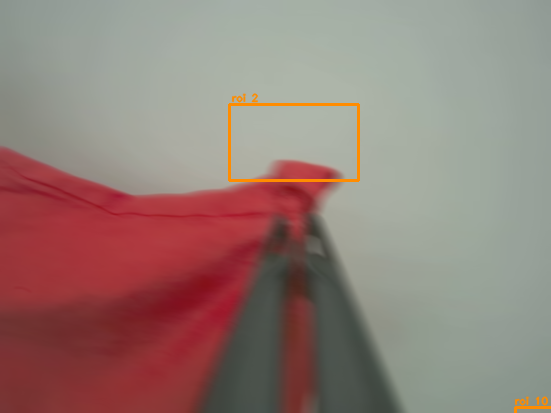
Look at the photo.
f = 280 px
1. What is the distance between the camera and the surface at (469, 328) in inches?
12.1 inches
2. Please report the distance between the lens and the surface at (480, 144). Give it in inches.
10.6 inches
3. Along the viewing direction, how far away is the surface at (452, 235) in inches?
11.6 inches
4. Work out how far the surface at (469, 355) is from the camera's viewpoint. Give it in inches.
12.3 inches
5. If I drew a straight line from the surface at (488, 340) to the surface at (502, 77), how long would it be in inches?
11.4 inches
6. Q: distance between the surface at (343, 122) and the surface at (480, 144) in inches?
5.5 inches
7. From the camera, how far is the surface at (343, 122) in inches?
11.9 inches
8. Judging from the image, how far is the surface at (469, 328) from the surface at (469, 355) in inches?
1.4 inches
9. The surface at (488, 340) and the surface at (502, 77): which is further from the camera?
The surface at (488, 340)
